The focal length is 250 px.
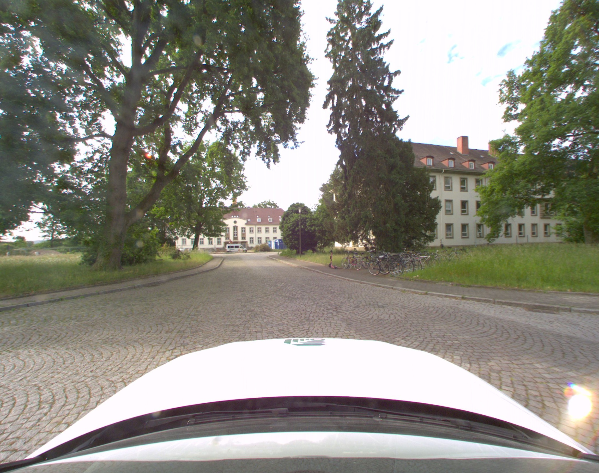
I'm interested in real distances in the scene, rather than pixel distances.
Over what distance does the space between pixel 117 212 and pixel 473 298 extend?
17252 millimetres

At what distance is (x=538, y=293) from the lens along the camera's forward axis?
23.7 ft

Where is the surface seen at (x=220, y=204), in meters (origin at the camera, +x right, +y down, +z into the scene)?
(-13.58, -5.34, 43.92)

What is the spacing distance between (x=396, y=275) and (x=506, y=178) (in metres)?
22.0

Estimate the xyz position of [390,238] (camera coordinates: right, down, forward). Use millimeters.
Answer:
(7303, 154, 20273)

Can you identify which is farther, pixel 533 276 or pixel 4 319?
pixel 533 276

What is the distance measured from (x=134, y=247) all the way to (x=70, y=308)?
32.2ft

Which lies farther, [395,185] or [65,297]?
[395,185]

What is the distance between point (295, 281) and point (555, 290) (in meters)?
8.37

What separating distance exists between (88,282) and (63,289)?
1188 millimetres

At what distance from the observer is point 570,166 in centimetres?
2263

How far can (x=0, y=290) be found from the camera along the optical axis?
899cm

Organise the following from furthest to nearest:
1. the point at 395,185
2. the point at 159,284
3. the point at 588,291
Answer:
the point at 395,185, the point at 159,284, the point at 588,291

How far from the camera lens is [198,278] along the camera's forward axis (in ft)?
42.7

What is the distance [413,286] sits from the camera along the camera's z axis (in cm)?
898

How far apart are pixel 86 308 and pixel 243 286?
465 centimetres

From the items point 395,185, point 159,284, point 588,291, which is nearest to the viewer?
point 588,291

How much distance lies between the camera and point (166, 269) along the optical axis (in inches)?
633

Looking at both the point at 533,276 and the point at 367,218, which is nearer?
the point at 533,276

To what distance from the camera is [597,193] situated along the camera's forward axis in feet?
62.9

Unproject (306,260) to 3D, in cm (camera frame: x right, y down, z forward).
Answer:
(67, 225, 2401)

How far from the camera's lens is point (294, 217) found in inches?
1206

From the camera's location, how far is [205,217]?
39.5 meters
